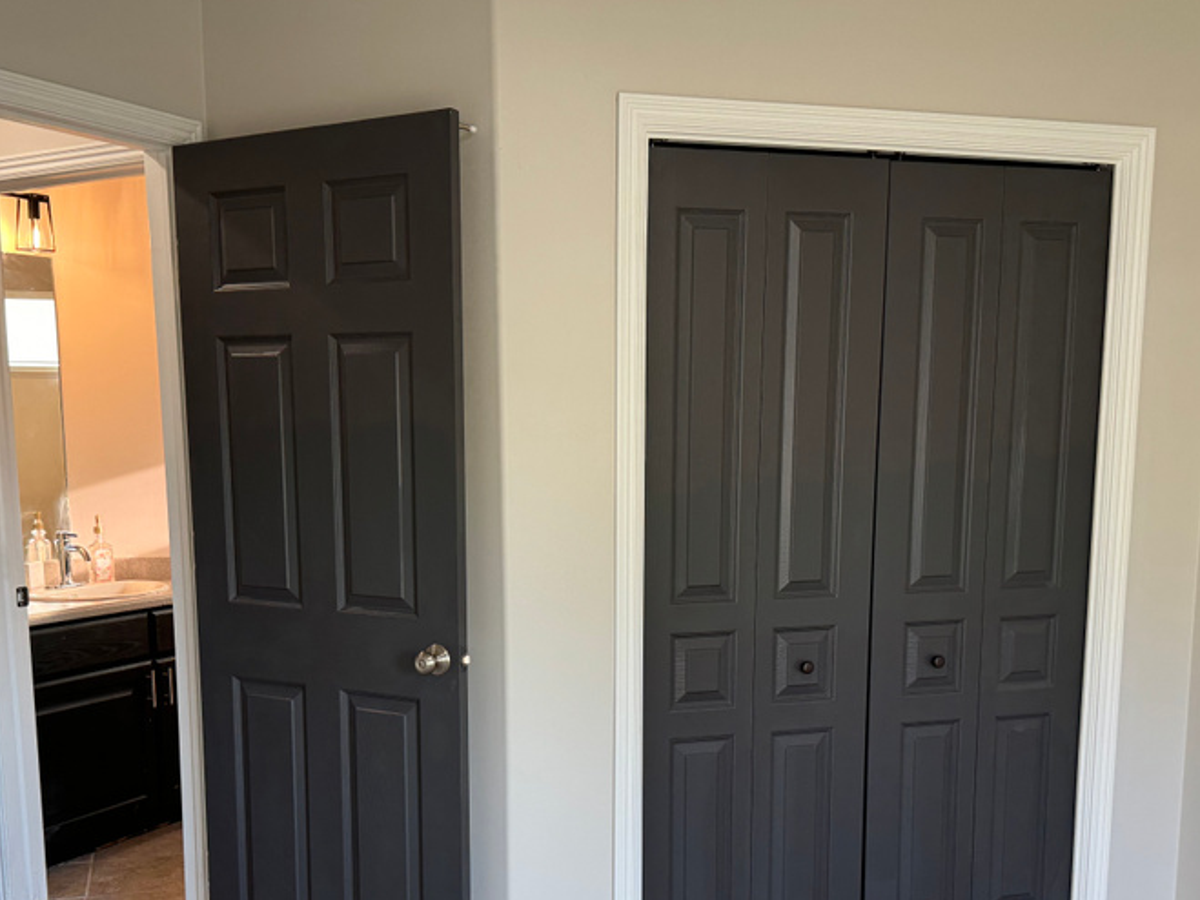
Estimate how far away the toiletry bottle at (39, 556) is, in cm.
446.5
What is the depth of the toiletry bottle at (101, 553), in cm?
466.4
